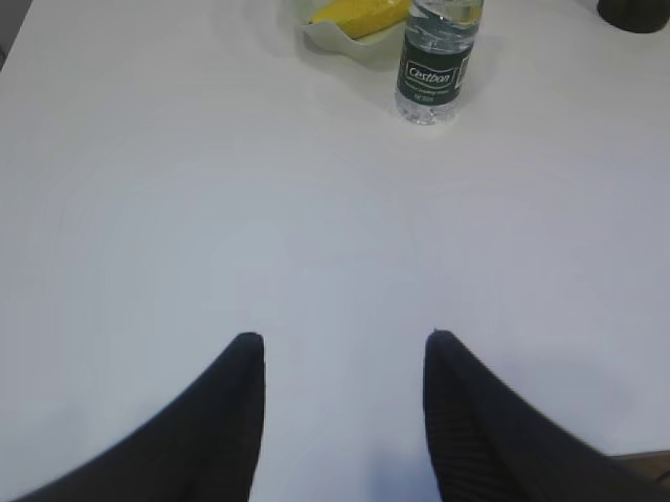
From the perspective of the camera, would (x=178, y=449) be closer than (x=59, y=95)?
Yes

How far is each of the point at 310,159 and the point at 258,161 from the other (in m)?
0.046

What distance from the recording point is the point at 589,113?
1.633 ft

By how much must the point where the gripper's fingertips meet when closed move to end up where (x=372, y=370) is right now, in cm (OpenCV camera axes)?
(2.2, 5.9, 22.3)

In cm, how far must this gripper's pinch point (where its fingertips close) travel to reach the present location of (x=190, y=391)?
4.1

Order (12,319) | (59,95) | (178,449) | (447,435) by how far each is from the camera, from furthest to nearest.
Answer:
(59,95) > (12,319) > (447,435) > (178,449)

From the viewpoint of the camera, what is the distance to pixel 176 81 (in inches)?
20.05

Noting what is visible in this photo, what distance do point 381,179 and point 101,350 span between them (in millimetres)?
251

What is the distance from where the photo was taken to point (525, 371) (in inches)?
13.61

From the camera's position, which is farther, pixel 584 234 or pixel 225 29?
pixel 225 29

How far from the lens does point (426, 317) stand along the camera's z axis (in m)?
0.367

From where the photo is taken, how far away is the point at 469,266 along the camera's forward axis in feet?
1.290

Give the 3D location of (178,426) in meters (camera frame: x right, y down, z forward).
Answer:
(-0.024, 0.030, 0.080)

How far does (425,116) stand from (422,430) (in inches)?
10.92

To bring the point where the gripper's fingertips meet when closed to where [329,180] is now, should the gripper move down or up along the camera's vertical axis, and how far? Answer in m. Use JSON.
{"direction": "up", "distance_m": 0.078}

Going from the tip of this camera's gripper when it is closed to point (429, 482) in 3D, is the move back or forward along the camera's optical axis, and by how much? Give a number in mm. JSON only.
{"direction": "forward", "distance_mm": 185}

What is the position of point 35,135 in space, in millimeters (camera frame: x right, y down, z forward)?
(-267, -88, 461)

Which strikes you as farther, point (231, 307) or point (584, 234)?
point (584, 234)

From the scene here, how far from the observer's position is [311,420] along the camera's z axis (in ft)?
1.064

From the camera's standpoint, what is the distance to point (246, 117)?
1.582ft

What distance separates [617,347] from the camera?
1.175ft

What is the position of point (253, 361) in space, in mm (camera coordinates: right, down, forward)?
(-17, 26, 105)

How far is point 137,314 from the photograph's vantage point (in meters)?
0.363

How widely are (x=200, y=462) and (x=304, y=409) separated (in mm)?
269

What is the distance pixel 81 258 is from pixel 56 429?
0.410 ft

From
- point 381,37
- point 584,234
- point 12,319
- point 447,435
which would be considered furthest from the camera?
point 381,37

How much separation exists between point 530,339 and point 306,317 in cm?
15.6
